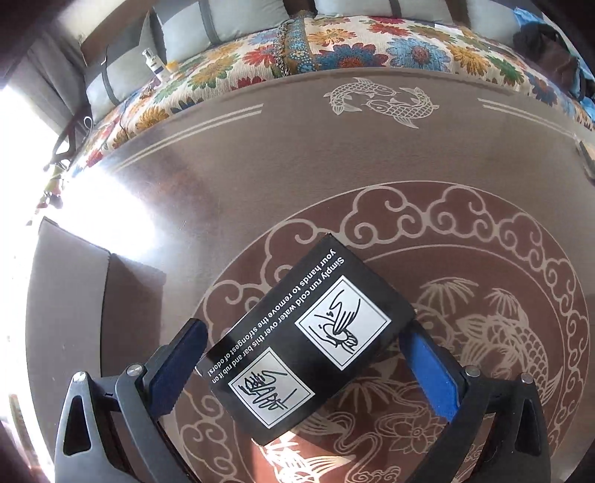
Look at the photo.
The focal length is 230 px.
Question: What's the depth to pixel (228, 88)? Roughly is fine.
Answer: 43 cm from the camera.

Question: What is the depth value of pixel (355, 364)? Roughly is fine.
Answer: Pixel (355, 364) sits about 9 cm away.

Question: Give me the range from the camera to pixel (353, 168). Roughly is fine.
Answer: 16 cm, roughly.

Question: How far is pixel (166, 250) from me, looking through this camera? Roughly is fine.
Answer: About 18 cm.

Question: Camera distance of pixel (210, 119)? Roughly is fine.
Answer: Its depth is about 23 cm.

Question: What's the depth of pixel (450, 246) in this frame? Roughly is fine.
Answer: Its depth is about 13 cm.

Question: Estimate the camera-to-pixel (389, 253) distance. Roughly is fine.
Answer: Somewhere near 13 cm.

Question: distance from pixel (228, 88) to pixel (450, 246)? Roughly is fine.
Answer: Somewhere around 58 cm.

